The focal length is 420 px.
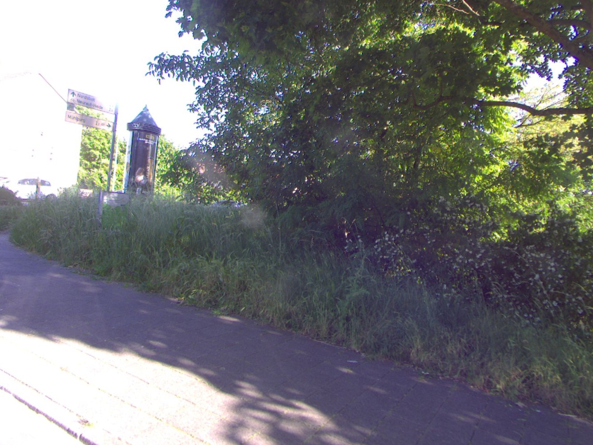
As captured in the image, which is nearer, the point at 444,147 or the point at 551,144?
the point at 551,144

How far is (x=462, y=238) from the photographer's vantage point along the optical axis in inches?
281

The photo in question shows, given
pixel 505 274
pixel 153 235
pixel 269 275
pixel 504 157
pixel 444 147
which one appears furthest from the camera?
pixel 444 147

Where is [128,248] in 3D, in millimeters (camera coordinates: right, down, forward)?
(-2936, 441, 7446)

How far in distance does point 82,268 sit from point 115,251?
65 centimetres

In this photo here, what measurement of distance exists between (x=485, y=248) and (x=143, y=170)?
18.5 m

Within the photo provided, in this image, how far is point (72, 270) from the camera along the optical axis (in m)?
7.18

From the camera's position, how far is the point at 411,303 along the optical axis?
217 inches

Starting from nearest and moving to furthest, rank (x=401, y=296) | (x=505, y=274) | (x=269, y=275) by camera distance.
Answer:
(x=401, y=296)
(x=269, y=275)
(x=505, y=274)

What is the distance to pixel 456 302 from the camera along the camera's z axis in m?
6.08

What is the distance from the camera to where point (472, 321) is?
570 cm

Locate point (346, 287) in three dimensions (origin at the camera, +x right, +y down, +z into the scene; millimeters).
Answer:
(711, 890, 6073)

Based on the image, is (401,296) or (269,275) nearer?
(401,296)

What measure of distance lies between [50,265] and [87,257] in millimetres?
651

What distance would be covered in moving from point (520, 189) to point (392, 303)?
764 cm

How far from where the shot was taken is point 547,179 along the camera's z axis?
32.0ft

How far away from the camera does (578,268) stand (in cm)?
649

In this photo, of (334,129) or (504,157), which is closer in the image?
(334,129)

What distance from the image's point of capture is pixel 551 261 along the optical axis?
624 cm

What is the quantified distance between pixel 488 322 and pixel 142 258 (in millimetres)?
5119

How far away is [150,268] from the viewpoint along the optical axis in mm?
6870

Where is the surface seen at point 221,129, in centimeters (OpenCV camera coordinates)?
(-190, -227, 1077)

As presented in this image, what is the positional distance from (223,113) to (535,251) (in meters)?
7.69
